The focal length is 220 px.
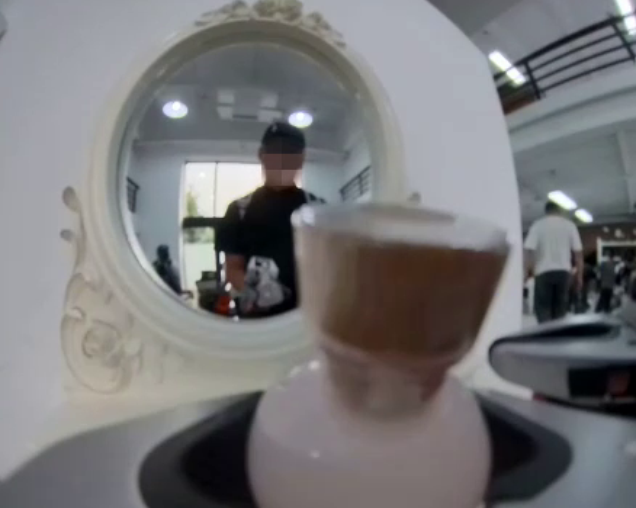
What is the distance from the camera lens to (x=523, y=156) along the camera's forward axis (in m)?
1.84

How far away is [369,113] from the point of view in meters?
0.40

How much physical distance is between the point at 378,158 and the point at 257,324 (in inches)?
14.11

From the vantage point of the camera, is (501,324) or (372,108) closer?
(372,108)

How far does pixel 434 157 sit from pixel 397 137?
13.9 cm

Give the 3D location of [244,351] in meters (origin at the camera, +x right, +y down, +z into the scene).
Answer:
(-0.110, 0.138, 0.296)

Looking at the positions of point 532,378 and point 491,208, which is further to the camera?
point 491,208

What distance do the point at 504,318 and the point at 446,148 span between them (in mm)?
561

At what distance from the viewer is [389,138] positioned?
0.39 metres

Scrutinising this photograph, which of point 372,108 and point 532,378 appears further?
point 372,108

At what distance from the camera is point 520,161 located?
1.98m

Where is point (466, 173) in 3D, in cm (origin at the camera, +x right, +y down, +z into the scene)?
(39.4, -23.6, 50.4)

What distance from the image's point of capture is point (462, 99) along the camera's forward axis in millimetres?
536

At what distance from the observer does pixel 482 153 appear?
544 mm

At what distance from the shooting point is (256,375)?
1.006 feet

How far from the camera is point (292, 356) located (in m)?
0.32

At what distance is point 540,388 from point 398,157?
0.42 m

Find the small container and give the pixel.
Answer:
(376, 436)
